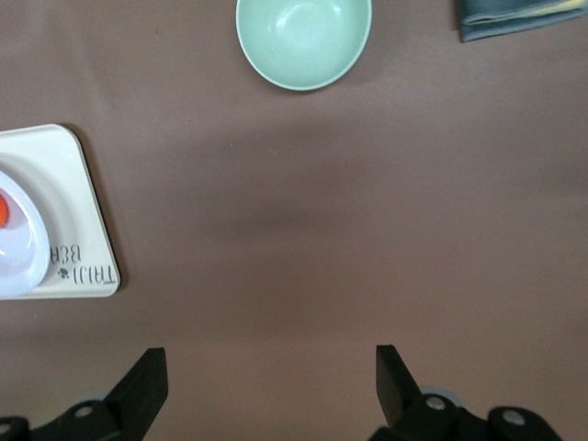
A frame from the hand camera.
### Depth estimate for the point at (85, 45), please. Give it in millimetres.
approximately 453 millimetres

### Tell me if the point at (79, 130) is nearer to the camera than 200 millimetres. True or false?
false

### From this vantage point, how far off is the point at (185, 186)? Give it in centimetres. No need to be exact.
approximately 49 centimetres

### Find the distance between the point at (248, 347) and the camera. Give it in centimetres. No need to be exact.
approximately 56 centimetres

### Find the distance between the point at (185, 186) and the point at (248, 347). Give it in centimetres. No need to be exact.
approximately 27 centimetres

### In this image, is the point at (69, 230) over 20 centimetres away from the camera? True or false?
true

